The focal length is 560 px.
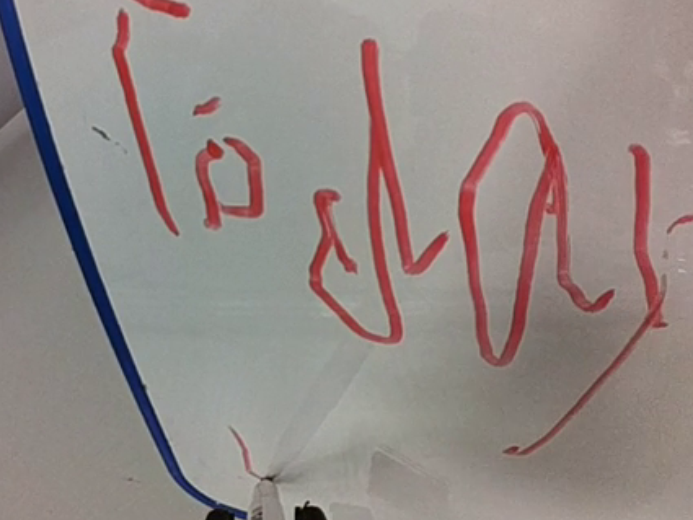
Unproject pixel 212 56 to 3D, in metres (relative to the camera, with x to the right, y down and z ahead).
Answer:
(-0.023, -0.037, 0.095)

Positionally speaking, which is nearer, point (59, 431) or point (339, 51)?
point (339, 51)

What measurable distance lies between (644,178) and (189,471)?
0.172 metres

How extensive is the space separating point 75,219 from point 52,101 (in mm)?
32

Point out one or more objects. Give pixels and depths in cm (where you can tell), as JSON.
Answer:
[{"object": "short red stroke", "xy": [242, 450], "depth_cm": 16.7}, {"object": "white marker", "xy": [269, 494]}]

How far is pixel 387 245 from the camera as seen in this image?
0.355 feet

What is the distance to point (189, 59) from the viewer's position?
0.316 ft

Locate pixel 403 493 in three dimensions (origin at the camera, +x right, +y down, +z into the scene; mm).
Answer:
(18, 68, 155)

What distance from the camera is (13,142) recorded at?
406 millimetres

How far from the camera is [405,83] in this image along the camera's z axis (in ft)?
0.291

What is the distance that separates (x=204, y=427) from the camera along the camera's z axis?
0.166 metres

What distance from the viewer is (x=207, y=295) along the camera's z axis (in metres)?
0.131

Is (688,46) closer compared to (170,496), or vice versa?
(688,46)

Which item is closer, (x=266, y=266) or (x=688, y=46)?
(x=688, y=46)

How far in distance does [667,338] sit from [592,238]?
0.095 ft

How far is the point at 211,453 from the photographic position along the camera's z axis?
0.573 ft

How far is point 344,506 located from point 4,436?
0.666ft

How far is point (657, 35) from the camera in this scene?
0.072 metres
